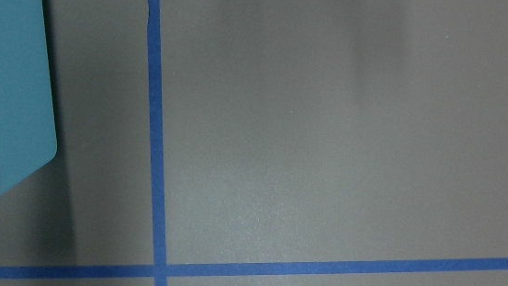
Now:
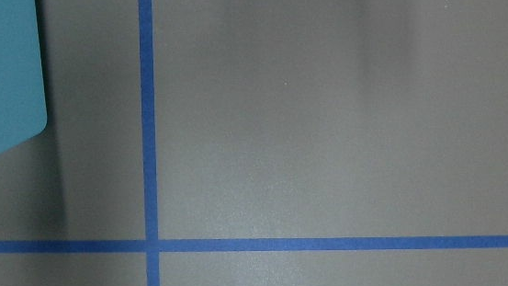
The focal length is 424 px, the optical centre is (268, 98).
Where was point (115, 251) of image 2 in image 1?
[123, 276]
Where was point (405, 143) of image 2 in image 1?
[408, 168]
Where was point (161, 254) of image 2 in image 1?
[169, 278]
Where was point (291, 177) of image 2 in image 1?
[297, 201]
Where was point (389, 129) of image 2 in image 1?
[391, 154]
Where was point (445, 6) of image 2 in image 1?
[445, 35]
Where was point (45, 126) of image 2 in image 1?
[55, 153]
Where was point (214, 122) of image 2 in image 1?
[221, 149]
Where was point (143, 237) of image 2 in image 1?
[152, 262]
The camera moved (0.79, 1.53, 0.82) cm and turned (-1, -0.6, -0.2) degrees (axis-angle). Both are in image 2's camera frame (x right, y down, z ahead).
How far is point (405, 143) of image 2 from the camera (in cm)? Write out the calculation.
In image 1: (408, 168)
Lens distortion: small
With the camera's turn undone = (408, 168) rotated by (1, 0.6, 0.2) degrees = (412, 161)
Parallax in y = 161 − 143 = 18 px
Pixels from centre = 161 − 98 = 63 px
Depth = (focal length × move down − pixels from centre × move ahead) / parallax = (424 × 1.53 − 63 × 0.82) / 18 = (648.72 − 51.66) / 18 = 597.06 / 18 = 33.2 cm
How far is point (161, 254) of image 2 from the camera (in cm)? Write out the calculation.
In image 1: (169, 278)
Lens distortion: small
With the camera's turn undone = (169, 278) rotated by (1, 0.6, 0.2) degrees = (174, 269)
Parallax in y = 269 − 254 = 15 px
Pixels from centre = 269 − 98 = 171 px
Depth = (focal length × move down − pixels from centre × move ahead) / parallax = (424 × 1.53 − 171 × 0.82) / 15 = (648.72 − 140.22) / 15 = 508.5 / 15 = 33.9 cm
